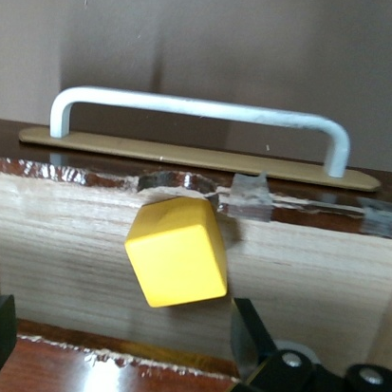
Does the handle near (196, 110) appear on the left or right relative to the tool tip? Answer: right
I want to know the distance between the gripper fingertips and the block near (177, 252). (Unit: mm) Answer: approx. 58 millimeters
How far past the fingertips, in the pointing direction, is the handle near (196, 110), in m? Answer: approx. 0.051 meters
